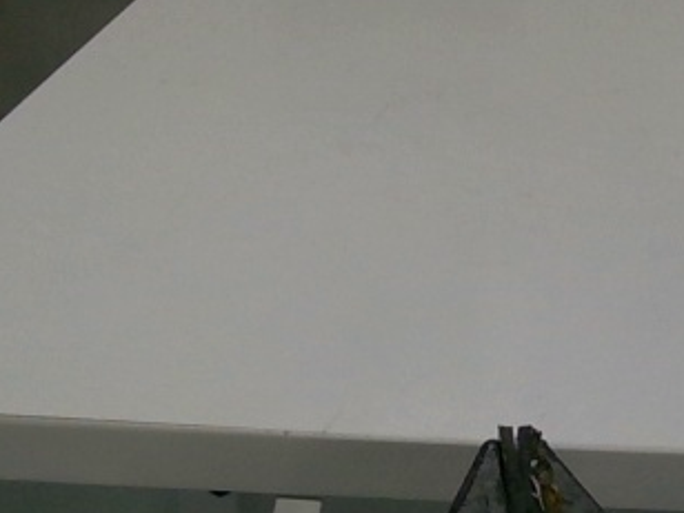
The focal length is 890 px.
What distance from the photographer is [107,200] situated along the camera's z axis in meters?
0.40

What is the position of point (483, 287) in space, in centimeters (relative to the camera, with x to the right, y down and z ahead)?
(5.4, 1.2, 33.4)

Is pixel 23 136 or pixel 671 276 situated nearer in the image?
pixel 671 276

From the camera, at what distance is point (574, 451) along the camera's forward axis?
25.7 cm

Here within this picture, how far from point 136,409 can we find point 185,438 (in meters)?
0.02

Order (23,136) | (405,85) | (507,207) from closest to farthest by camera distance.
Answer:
(507,207) < (23,136) < (405,85)

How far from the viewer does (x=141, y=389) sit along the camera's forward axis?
11.09 inches

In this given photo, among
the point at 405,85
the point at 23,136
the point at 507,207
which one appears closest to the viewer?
the point at 507,207

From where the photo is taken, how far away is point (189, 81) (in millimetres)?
538

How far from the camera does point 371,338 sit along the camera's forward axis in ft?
1.00

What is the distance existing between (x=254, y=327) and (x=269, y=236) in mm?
67

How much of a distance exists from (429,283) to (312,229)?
6.2 centimetres

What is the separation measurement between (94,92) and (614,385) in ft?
1.16

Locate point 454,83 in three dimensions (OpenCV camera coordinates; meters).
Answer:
(0.069, -0.105, 0.540)

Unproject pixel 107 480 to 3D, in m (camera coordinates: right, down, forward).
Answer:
(-0.072, 0.069, 0.278)

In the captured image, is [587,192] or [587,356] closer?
[587,356]

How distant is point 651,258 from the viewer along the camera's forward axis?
35.3 centimetres

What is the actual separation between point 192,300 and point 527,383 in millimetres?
125

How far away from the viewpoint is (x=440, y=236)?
1.212 ft

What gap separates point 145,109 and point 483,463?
17.03 inches

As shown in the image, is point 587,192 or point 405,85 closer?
point 587,192

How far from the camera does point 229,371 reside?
11.38 inches

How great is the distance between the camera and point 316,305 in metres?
0.32
